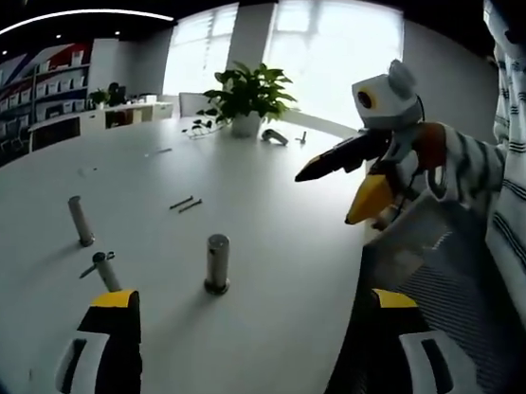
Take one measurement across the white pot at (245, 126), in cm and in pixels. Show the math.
Physical size ≈ 13.0 cm
Edge pixels: (231, 125), (260, 125)
Apparent size = 260 − 231 = 29 px
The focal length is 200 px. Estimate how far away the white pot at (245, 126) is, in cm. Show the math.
Distance = focal length × physical size / apparent size = 200 × 13.0 / 29 = 89.7 cm
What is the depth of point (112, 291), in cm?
13.8
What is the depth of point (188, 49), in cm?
281.4
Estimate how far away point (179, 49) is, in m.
2.896
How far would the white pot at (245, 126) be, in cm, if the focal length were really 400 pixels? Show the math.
Distance = focal length × physical size / apparent size = 400 × 13.0 / 29 = 179.3 cm
